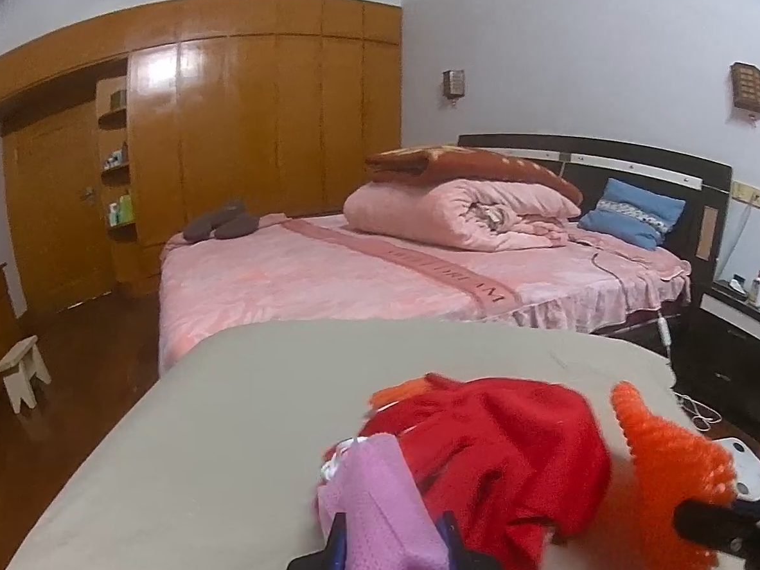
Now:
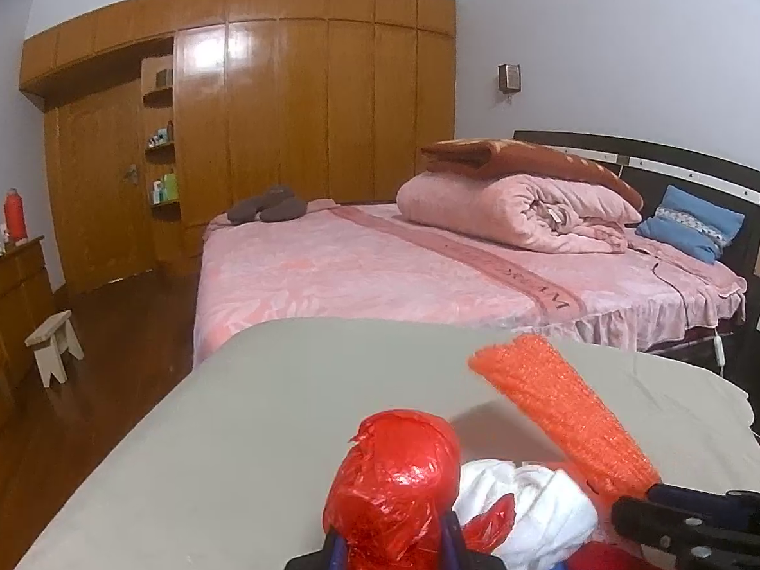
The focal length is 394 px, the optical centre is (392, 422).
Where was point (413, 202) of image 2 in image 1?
[360, 211]
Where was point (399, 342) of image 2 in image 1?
[341, 336]
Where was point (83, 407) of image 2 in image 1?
[54, 429]
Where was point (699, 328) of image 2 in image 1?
[641, 312]
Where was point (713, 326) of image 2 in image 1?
[656, 309]
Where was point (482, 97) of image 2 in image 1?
[428, 104]
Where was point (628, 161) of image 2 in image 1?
[570, 158]
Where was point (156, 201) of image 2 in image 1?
[113, 223]
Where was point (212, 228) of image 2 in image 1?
[170, 247]
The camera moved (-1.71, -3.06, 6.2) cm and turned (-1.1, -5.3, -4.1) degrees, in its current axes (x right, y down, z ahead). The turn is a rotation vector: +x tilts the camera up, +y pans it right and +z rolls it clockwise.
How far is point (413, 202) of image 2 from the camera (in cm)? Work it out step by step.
In image 1: (360, 211)
Lens distortion: too large to triangulate
Estimated depth ≈ 123.7 cm
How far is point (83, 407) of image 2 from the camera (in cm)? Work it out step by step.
In image 1: (54, 429)
Lens distortion: too large to triangulate
Estimated depth ≈ 120.1 cm
